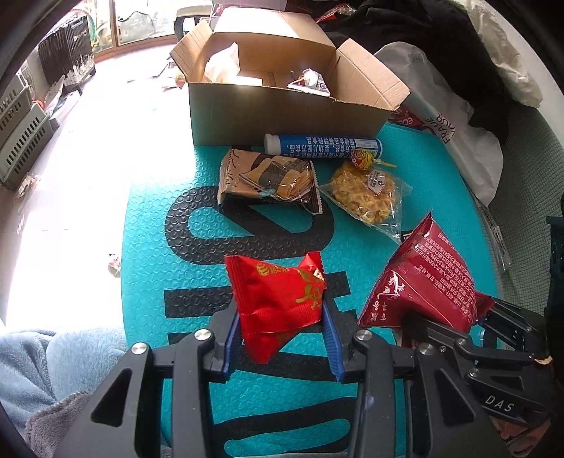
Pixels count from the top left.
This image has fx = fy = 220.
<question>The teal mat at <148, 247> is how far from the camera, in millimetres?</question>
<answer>~174 mm</answer>
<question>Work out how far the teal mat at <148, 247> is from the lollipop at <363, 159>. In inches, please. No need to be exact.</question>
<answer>~9 in</answer>
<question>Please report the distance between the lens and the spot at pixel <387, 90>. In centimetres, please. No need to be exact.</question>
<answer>~21 cm</answer>
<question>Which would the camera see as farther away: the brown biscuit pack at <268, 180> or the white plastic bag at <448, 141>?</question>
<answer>the white plastic bag</answer>
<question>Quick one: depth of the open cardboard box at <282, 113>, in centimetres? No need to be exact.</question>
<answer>~20 cm</answer>
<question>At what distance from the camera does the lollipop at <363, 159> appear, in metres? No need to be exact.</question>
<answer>~0.22 m</answer>
